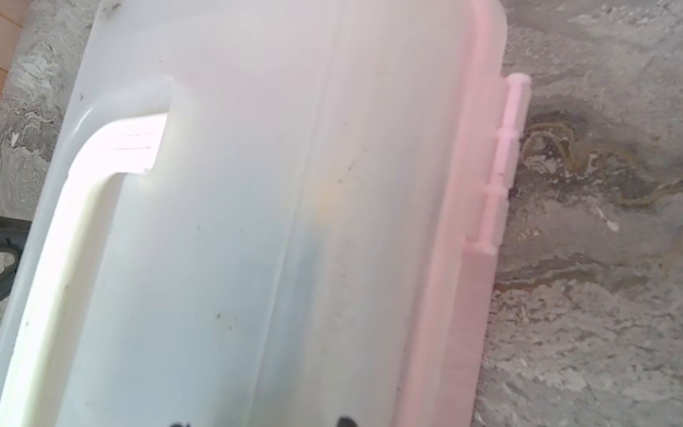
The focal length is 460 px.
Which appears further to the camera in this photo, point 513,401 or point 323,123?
point 513,401

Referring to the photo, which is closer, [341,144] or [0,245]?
[341,144]

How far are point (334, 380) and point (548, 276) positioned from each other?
0.125m

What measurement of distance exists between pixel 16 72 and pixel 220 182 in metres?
0.614

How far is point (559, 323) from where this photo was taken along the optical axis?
0.189m

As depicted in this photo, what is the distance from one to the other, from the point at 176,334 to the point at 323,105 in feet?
0.204

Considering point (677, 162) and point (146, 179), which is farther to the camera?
point (677, 162)

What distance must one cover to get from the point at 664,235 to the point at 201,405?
163 millimetres

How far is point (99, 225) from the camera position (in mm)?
137

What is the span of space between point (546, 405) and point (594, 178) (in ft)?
0.262

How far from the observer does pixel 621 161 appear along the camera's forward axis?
0.191m

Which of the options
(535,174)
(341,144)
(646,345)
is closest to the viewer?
(341,144)

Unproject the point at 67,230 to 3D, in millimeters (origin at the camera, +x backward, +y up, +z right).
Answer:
(-140, -5, -91)

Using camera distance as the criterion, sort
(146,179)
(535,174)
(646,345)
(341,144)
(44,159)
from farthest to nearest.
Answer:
(44,159) > (535,174) > (646,345) > (146,179) > (341,144)

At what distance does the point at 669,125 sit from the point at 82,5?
54.3 centimetres

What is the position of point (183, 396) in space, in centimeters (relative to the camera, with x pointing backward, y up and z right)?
(-10.4, -3.9, -3.7)

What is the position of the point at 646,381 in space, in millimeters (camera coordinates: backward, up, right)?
(-175, -50, 95)

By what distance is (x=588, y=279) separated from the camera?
0.617ft

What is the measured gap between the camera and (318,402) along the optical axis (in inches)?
3.68

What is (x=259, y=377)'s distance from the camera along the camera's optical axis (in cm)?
9.4

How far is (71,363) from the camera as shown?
0.136m

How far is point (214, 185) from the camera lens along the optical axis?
114mm

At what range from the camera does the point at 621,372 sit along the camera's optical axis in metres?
0.178
